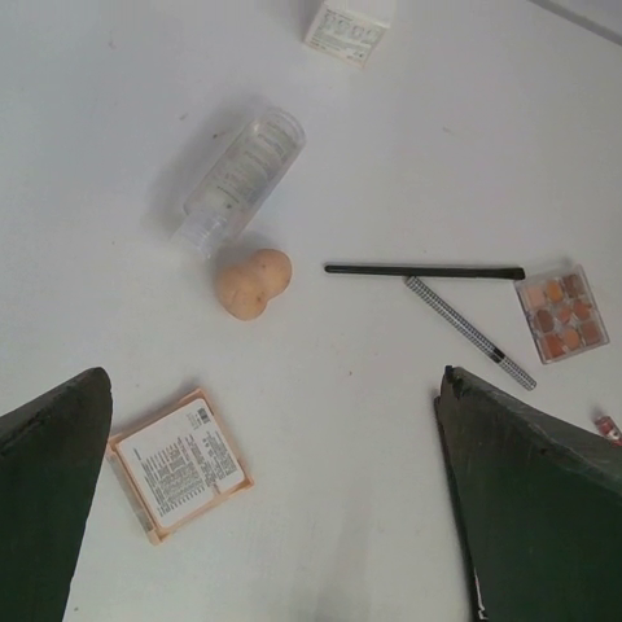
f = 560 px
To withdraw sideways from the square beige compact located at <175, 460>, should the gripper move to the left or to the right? Right
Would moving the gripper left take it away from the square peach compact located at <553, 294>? Yep
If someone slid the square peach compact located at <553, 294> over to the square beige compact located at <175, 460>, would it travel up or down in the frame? Down
